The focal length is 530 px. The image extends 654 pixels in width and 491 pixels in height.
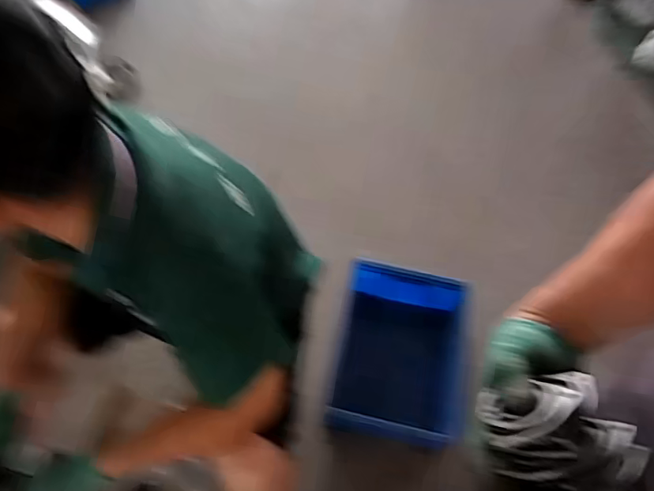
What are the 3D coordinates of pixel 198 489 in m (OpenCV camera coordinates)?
(-0.269, 0.511, 1.081)

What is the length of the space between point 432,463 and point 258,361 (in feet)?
2.107

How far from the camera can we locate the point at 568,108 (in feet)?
6.332

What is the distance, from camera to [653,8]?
2.065 metres

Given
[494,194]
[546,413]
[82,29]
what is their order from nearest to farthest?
[546,413] → [82,29] → [494,194]

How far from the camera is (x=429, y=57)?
202.6 centimetres

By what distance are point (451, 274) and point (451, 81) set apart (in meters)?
0.727

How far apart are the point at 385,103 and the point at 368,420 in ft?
4.104

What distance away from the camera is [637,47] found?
2.072m

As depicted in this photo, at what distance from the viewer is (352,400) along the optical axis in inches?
44.10

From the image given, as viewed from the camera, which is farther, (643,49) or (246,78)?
(643,49)

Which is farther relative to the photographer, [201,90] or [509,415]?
[201,90]

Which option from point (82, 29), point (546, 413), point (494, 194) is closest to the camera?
point (546, 413)

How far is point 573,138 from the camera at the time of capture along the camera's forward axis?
192.3 cm

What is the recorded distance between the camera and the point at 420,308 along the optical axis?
1.366 meters

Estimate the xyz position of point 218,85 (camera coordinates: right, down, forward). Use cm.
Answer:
(-38.4, -56.3, 183.7)

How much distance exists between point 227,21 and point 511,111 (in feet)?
3.545

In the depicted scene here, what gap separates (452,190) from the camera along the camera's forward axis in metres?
1.980

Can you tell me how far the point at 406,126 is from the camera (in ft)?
6.504

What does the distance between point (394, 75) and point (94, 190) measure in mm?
1635

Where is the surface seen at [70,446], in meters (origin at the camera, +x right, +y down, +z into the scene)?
(-0.577, 0.451, 1.146)

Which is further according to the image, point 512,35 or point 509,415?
point 512,35

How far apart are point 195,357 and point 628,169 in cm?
176.3
